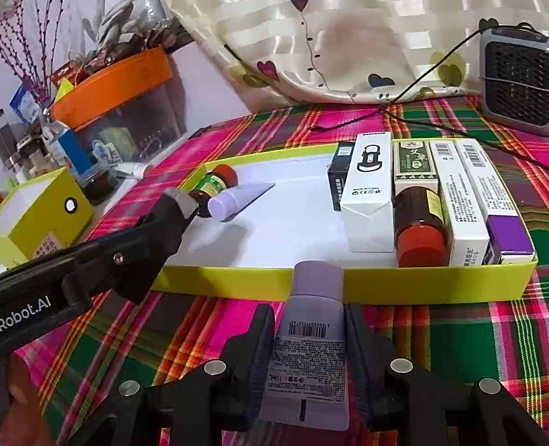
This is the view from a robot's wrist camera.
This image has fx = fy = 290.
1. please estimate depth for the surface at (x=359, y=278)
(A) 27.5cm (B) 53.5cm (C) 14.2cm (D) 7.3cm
C
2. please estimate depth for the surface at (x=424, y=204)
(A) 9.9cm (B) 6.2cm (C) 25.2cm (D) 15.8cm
D
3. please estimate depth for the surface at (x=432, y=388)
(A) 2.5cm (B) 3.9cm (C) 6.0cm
C
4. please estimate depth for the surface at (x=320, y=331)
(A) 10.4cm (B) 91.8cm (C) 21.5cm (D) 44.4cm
A
